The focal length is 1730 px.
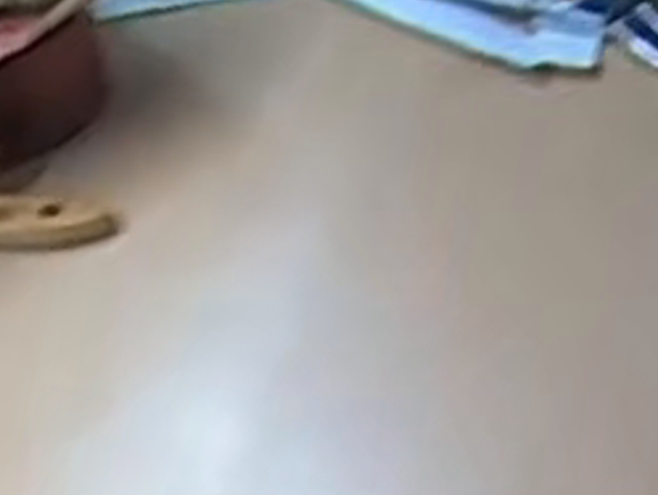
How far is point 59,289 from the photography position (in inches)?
24.37

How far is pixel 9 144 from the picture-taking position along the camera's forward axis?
0.64 m

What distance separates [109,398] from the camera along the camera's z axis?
593mm

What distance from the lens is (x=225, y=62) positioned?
0.69 metres

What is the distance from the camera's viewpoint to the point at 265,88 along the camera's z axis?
0.67 metres

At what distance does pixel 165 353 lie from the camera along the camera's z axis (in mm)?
602

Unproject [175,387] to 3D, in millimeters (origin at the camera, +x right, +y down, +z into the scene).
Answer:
(-52, 48, 599)

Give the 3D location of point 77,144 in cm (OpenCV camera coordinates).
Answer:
(-9.3, -3.8, 65.2)

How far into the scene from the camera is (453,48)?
26.55 inches

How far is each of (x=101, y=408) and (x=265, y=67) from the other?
161mm

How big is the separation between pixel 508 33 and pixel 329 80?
0.07 metres

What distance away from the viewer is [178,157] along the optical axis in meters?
0.65

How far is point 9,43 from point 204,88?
0.296 feet

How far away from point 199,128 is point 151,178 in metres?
0.03

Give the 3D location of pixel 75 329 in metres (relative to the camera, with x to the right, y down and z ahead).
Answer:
(-0.087, 0.028, 0.607)

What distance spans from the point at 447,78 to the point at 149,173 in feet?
0.39

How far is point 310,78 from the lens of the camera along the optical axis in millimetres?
673

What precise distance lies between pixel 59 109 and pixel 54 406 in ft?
0.37
